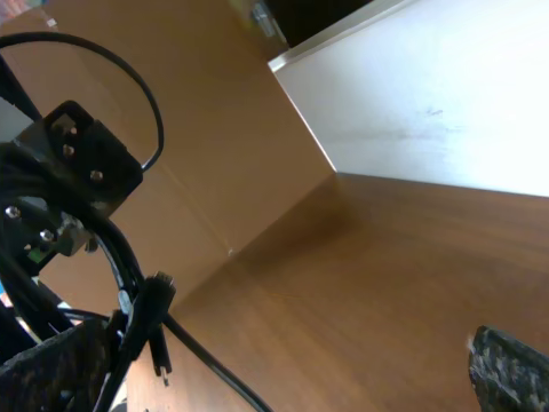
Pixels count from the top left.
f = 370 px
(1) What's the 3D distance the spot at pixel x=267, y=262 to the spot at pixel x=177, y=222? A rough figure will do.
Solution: 27 centimeters
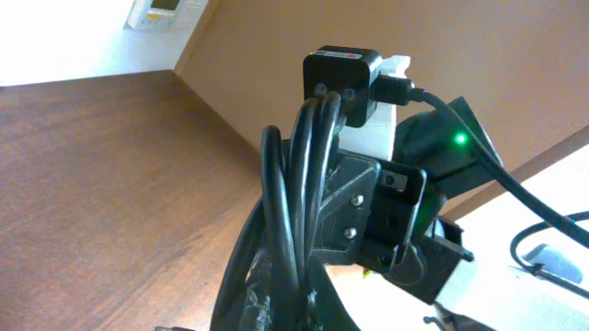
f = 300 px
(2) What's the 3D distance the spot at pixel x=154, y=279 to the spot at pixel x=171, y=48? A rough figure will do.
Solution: 63 centimeters
